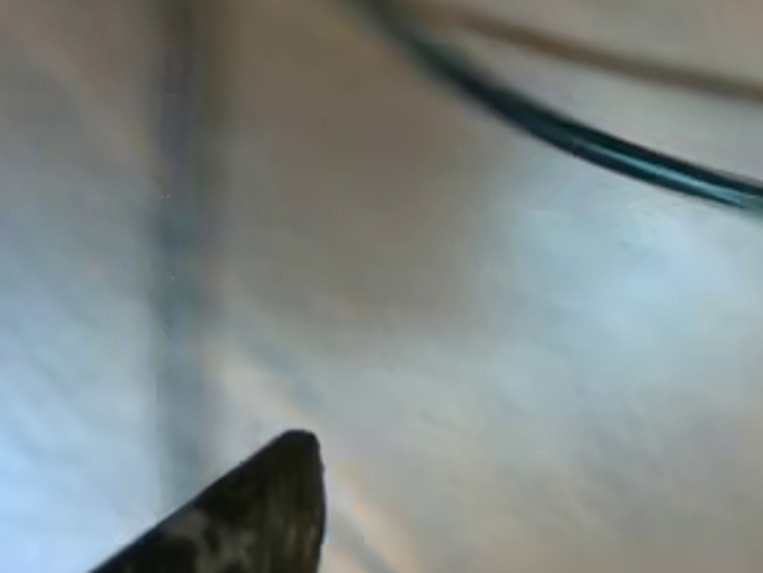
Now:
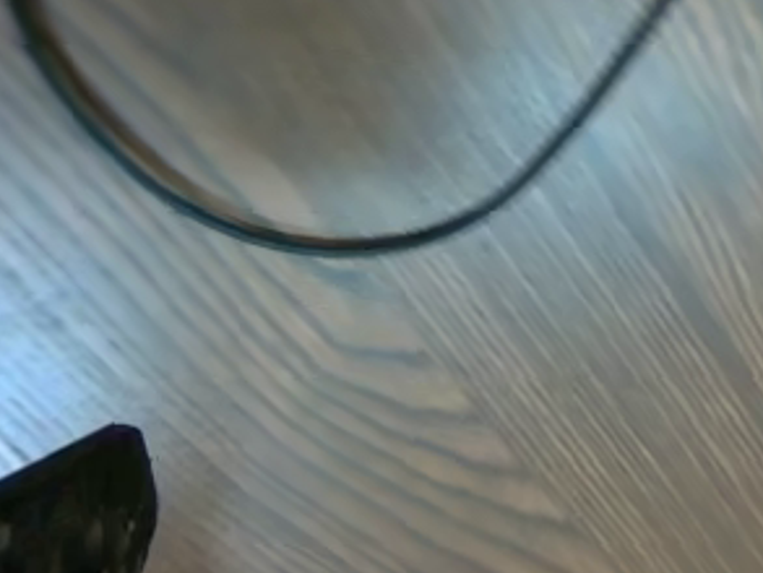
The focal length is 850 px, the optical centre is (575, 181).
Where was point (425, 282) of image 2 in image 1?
out of view
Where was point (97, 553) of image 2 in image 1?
on the gripper
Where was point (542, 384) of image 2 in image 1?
out of view
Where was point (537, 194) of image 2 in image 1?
out of view
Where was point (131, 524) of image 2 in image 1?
on the gripper
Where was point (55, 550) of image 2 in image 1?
on the gripper
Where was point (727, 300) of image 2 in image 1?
out of view
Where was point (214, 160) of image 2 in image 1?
out of view
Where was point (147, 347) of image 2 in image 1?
out of view
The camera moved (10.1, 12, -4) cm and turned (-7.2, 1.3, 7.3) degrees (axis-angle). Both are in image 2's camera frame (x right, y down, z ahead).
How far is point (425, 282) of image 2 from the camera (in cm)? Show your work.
In image 1: out of view, so can't triangulate
Depth by eye ≈ 29.0 cm
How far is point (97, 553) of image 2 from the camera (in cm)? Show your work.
In image 1: it moves with the camera, so can't triangulate
Depth by eye ≈ 8.5 cm
